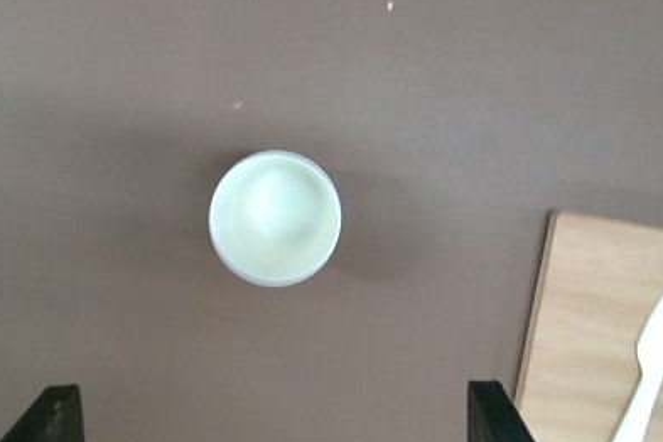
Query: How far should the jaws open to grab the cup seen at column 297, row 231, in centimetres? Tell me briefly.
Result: To grasp the cup seen at column 297, row 231, the gripper must open about 8.1 centimetres.
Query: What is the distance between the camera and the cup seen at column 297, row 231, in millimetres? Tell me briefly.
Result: The cup seen at column 297, row 231 sits 427 millimetres from the camera.
